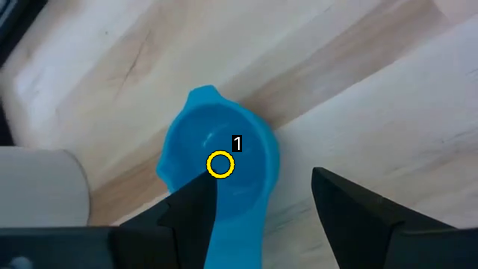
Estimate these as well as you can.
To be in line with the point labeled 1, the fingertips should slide 24 millimeters left.
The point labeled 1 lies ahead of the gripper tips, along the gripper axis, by 46 millimeters.
